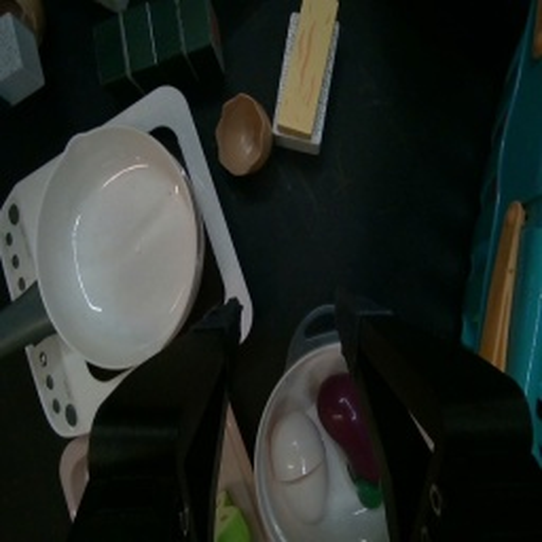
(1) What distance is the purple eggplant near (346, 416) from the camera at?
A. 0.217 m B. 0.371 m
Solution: A.
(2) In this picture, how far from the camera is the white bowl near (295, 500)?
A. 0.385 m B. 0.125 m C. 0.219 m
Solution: C.
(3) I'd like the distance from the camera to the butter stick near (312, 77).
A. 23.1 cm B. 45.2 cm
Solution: A.
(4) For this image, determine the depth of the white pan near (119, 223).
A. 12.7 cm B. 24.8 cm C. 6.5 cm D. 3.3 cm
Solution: B.
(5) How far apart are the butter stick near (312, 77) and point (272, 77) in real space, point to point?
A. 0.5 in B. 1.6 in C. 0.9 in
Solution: B.
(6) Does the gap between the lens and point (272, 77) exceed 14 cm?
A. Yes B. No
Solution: A.
